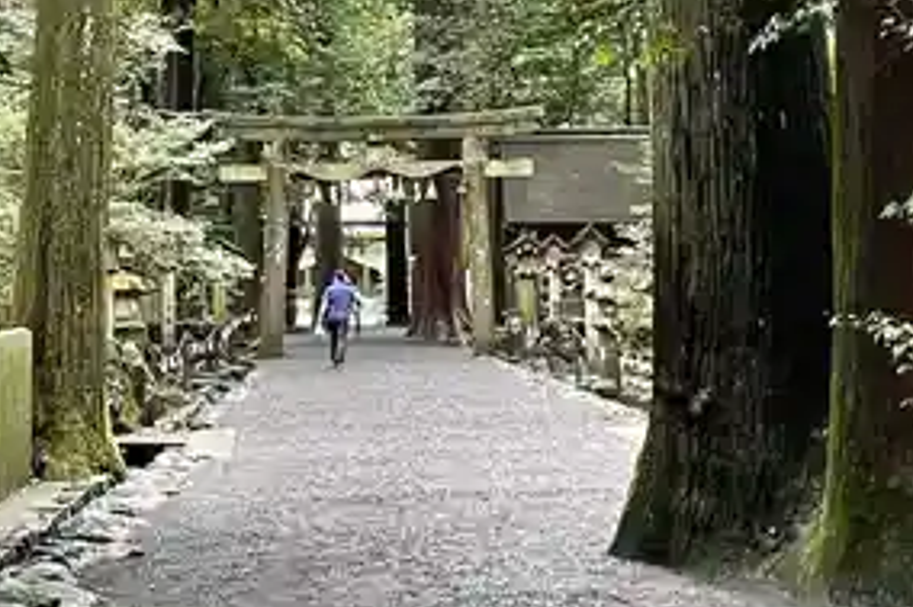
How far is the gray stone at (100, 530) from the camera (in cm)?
853.9
